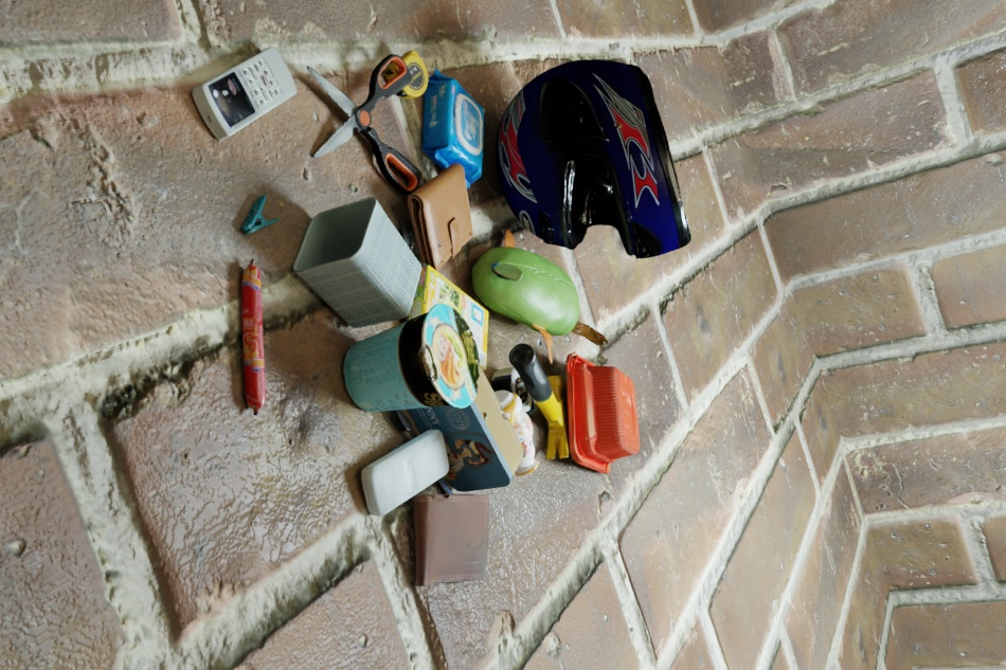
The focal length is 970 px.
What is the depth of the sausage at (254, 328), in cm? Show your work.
Edge pixels: (249, 262), (255, 412)
Actual span ≈ 14.4 cm
Apparent span = √((255 − 249)² + (412 − 262)²) = 150 px
Depth = focal length × actual span ÷ apparent span = 970 × 14.4 ÷ 150 = 93.1 cm
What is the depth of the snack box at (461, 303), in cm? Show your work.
Edge pixels: (424, 266), (485, 368)
Actual span ≈ 14.9 cm
Apparent span = √((485 − 424)² + (368 − 266)²) = 119 px
Depth = focal length × actual span ÷ apparent span = 970 × 14.9 ÷ 119 = 121.5 cm
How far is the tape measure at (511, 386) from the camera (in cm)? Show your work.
Edge pixels: (504, 368), (531, 414)
Actual span ≈ 7.2 cm
Apparent span = √((531 − 504)² + (414 − 368)²) = 53 px
Depth = focal length × actual span ÷ apparent span = 970 × 7.2 ÷ 53 = 131.8 cm
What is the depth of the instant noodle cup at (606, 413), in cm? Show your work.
Edge pixels: (599, 365), (606, 473)
Actual span ≈ 16.0 cm
Apparent span = √((606 − 599)² + (473 − 365)²) = 108 px
Depth = focal length × actual span ÷ apparent span = 970 × 16.0 ÷ 108 = 143.7 cm
